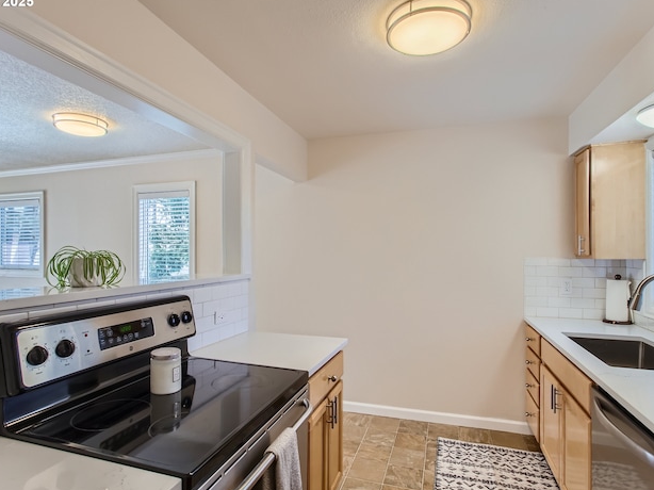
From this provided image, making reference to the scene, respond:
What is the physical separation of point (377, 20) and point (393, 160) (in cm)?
153

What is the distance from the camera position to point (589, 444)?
5.06 feet

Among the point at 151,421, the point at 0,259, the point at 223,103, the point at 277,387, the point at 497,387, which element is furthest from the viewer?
the point at 0,259

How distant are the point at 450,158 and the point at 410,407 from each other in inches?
81.6

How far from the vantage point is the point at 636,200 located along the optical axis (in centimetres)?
231

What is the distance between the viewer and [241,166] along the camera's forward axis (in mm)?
2257

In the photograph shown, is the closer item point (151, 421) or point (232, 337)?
point (151, 421)

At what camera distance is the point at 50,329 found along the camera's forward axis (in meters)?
1.07

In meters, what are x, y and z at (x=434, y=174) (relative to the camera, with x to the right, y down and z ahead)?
(0.88, -0.58, 2.98)

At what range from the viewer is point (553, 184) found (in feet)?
8.97

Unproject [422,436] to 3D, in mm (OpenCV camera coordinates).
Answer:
(718, 1442, 2728)

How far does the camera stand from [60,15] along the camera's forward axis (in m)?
1.20

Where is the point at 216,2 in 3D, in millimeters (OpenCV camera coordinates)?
(-459, -1008, 1518)

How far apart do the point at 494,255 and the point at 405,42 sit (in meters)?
1.85

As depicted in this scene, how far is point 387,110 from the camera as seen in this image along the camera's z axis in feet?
8.60

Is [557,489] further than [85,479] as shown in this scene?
Yes

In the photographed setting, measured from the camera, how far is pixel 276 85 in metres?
2.26

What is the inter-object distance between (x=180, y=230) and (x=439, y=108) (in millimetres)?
2782

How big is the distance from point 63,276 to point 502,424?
3032mm

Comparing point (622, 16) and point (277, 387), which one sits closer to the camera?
point (277, 387)

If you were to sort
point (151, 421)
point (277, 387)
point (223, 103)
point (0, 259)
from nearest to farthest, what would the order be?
point (151, 421) → point (277, 387) → point (223, 103) → point (0, 259)

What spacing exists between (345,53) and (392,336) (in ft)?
7.10

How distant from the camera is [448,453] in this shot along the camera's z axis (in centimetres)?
249
